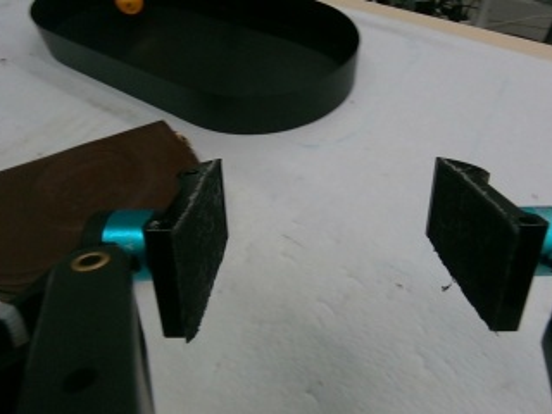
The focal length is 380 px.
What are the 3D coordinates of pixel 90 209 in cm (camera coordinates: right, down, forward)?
(-8.5, 0.1, 17.8)

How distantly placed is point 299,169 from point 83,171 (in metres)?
0.115

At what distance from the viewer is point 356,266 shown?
180 millimetres

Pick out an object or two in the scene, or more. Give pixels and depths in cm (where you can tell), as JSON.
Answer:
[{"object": "black oval tray", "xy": [218, 81], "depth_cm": 29.2}, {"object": "brown pouch", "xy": [62, 211], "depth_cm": 17.7}, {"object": "orange tag", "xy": [128, 6]}]

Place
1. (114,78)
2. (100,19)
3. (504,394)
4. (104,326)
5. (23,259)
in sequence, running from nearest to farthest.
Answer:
(104,326) < (504,394) < (23,259) < (114,78) < (100,19)

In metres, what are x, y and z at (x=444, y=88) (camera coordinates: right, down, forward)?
(0.126, -0.089, 0.273)

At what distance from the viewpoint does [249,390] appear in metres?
0.147

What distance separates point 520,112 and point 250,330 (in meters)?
0.234

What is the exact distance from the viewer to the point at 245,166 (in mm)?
229

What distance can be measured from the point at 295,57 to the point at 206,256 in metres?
0.256

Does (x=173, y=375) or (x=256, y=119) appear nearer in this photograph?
(x=173, y=375)

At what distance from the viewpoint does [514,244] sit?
73mm

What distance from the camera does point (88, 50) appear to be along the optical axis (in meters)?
0.277

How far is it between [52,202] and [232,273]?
0.090 metres

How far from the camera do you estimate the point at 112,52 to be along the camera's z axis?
329 millimetres

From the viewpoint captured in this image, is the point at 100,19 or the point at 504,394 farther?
the point at 100,19

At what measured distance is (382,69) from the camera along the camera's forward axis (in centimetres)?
29.4

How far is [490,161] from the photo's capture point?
0.726 feet
